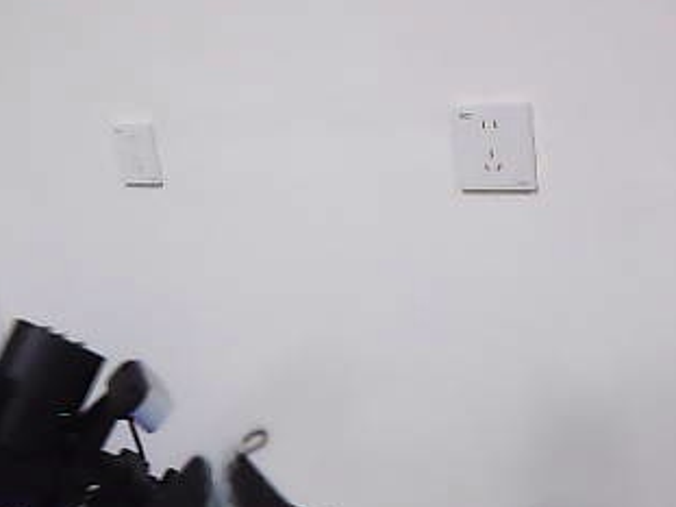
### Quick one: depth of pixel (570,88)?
91.9cm

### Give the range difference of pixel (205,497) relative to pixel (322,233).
-102.9cm

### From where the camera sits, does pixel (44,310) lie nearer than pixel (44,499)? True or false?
false

